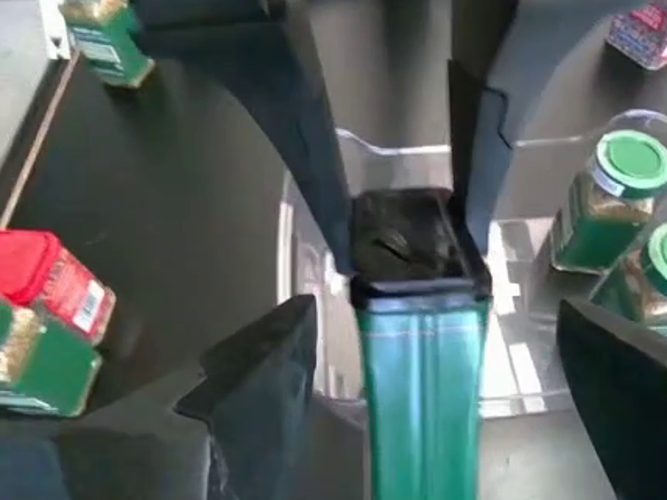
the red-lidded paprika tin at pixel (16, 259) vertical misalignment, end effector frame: 6.5 cm down
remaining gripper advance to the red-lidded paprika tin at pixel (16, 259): 17.6 cm
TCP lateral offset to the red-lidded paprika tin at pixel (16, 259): 23.4 cm to the left
